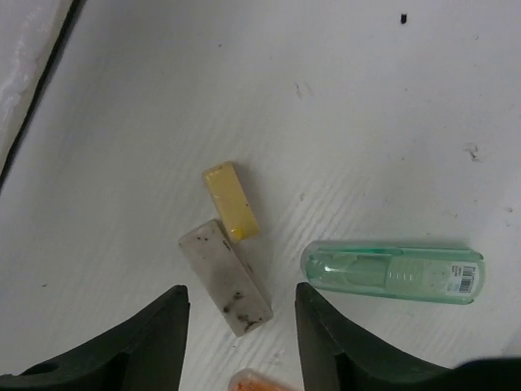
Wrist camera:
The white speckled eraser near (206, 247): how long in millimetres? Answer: approx. 54 mm
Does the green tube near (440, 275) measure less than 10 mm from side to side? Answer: no
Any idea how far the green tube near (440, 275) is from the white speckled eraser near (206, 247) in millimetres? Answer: approx. 110 mm
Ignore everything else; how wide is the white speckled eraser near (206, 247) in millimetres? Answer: approx. 21 mm
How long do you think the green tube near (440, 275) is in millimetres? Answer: approx. 86 mm
